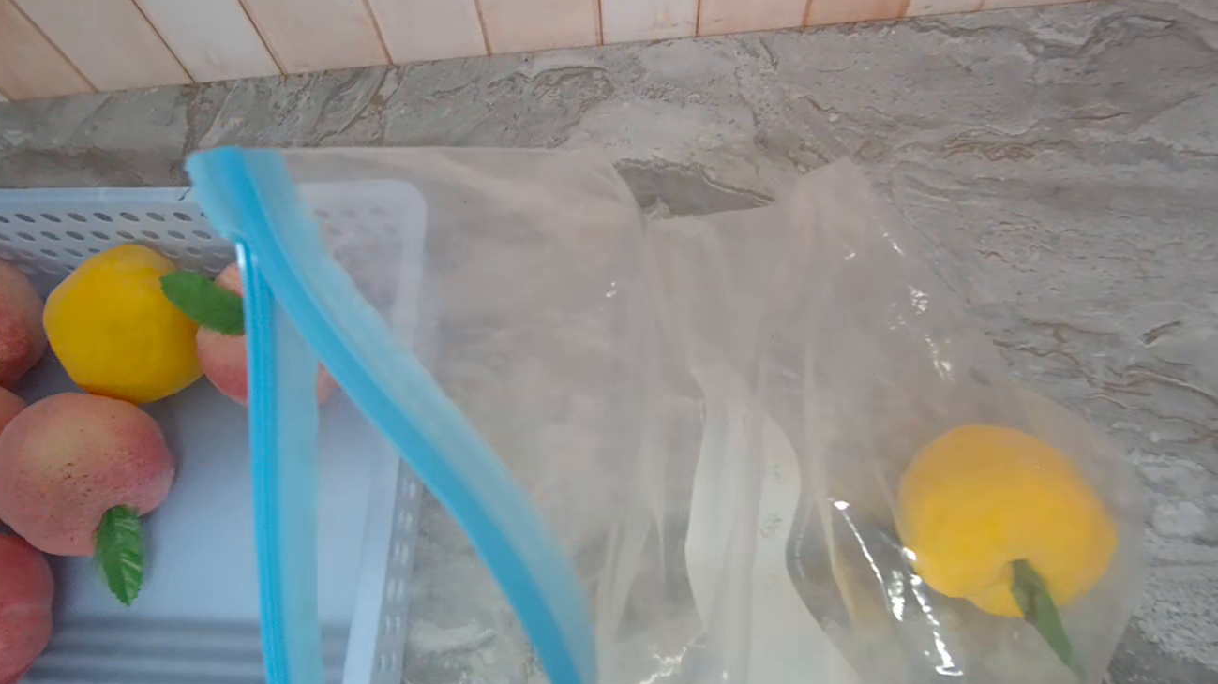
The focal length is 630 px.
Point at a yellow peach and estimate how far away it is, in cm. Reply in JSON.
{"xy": [1003, 518], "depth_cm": 27.0}
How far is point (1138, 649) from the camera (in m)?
0.29
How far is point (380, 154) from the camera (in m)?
0.42
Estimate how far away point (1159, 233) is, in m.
0.35
